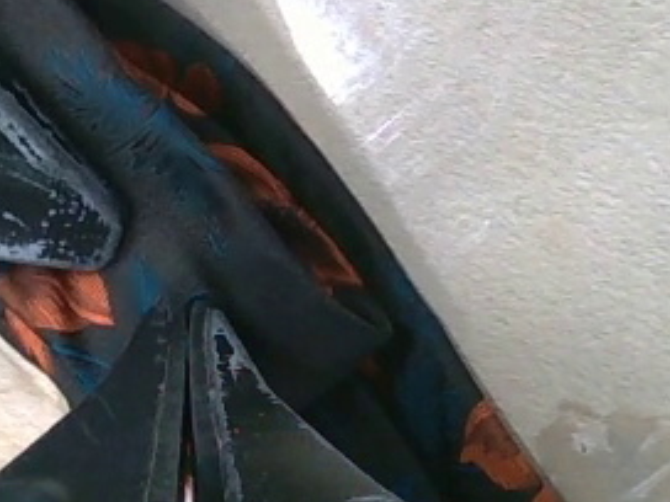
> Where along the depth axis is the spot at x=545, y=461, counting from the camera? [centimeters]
16.3
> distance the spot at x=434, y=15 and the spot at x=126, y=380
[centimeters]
7.7
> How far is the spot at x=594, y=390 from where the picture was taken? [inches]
6.2
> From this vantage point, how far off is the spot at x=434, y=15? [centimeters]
15.3
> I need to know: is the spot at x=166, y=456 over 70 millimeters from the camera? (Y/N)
Y
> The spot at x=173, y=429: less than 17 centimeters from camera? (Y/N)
Y
